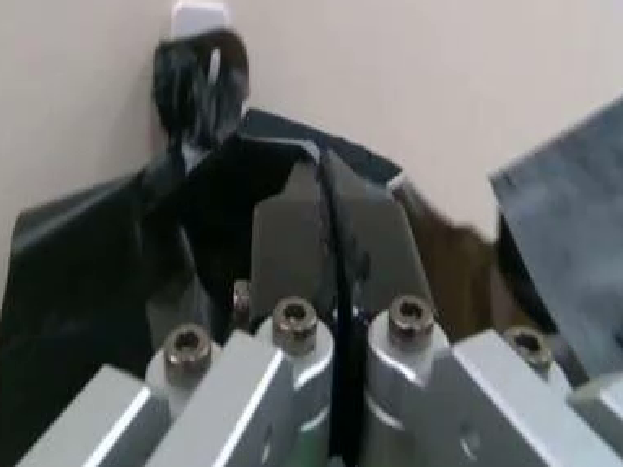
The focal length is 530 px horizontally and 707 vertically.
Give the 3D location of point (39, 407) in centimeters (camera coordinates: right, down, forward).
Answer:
(-19.2, 9.3, 36.7)

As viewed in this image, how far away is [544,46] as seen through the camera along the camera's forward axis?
0.669 m

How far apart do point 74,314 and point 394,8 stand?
371 mm

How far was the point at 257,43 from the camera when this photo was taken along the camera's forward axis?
18.25 inches

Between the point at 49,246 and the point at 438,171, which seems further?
the point at 438,171

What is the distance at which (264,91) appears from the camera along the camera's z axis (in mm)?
478

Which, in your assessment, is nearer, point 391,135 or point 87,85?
point 87,85

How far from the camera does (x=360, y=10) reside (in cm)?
51.2

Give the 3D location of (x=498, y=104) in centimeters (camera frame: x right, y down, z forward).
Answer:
(22.6, -11.7, 64.9)

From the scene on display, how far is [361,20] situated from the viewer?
1.692ft

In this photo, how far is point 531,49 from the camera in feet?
2.155

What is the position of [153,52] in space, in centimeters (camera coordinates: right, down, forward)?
(-12.8, -11.0, 41.6)

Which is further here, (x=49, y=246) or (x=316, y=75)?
(x=316, y=75)

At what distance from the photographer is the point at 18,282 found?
345 mm

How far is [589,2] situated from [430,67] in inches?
10.74

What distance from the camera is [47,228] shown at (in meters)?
0.351

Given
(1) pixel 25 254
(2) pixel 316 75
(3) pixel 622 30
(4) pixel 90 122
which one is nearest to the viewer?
(1) pixel 25 254

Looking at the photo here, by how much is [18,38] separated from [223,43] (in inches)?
6.00

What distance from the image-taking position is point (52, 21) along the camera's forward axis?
0.372 meters

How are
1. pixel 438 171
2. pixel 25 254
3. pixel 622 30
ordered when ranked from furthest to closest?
pixel 622 30, pixel 438 171, pixel 25 254

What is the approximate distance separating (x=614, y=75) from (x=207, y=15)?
2.004 ft

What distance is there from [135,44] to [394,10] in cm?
26.4

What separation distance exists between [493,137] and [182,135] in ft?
1.345
